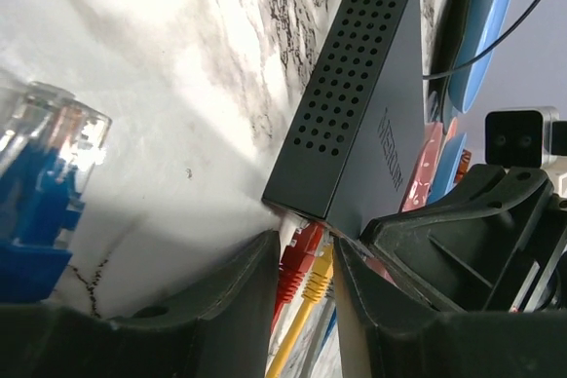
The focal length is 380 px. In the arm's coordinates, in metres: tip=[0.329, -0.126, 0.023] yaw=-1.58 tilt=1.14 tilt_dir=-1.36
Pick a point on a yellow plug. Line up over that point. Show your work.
Yellow plug: at (319, 281)
Where the gripper would land: (298, 247)
Offset right in the image: about 0.020 m
Offset up in the image: about -0.042 m
Image right, in the arm's axes = (cos(yaw), sin(yaw)) = (cos(-1.58), sin(-1.58)) = (-0.009, -1.000)
Image up, in the arm's axes = (-sin(yaw), cos(yaw)) = (1.000, -0.009)
Move = offset right * image right + offset up * image up = 0.020 * (-0.009, -1.000) + (-0.042) * (1.000, -0.009) = (-0.042, -0.020) m
Goal = tip + move = (0.329, -0.126) + (-0.042, -0.020) = (0.287, -0.146) m
Distance to move = sqrt((-0.042)^2 + (-0.020)^2) = 0.047 m
Lined up to begin with (within 0.02 m)? 0.047 >= 0.02, so no
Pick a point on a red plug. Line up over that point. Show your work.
Red plug: at (304, 244)
Where the gripper would land: (298, 247)
Offset right in the image: about 0.004 m
Offset up in the image: about -0.001 m
Image right, in the arm's axes = (cos(yaw), sin(yaw)) = (cos(-1.58), sin(-1.58)) = (-0.009, -1.000)
Image up, in the arm's axes = (-sin(yaw), cos(yaw)) = (1.000, -0.009)
Move = offset right * image right + offset up * image up = 0.004 * (-0.009, -1.000) + (-0.001) * (1.000, -0.009) = (-0.001, -0.004) m
Goal = tip + move = (0.329, -0.126) + (-0.001, -0.004) = (0.328, -0.130) m
Distance to move = sqrt((-0.001)^2 + (-0.004)^2) = 0.004 m
Lined up to begin with (within 0.02 m)? 0.004 < 0.02, so yes
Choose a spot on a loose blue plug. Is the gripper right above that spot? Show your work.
Loose blue plug: at (39, 185)
Where the gripper would land: (298, 247)
Offset right in the image: about -0.070 m
Offset up in the image: about 0.077 m
Image right, in the arm's axes = (cos(yaw), sin(yaw)) = (cos(-1.58), sin(-1.58)) = (-0.009, -1.000)
Image up, in the arm's axes = (-sin(yaw), cos(yaw)) = (1.000, -0.009)
Move = offset right * image right + offset up * image up = -0.070 * (-0.009, -1.000) + 0.077 * (1.000, -0.009) = (0.078, 0.069) m
Goal = tip + move = (0.329, -0.126) + (0.078, 0.069) = (0.407, -0.057) m
Distance to move = sqrt(0.078^2 + 0.069^2) = 0.104 m
Lined up (within 0.02 m)? 0.104 >= 0.02, so no
